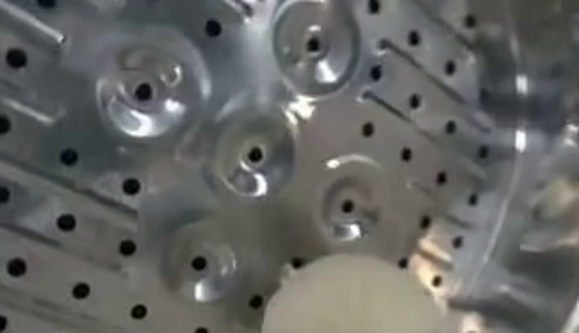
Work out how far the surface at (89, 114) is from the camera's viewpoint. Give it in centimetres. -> 22.1 centimetres
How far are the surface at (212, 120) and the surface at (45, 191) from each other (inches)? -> 2.7 inches
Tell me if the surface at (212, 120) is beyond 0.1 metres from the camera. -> Yes
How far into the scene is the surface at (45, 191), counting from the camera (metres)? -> 0.220 metres
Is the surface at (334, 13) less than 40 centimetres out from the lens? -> Yes
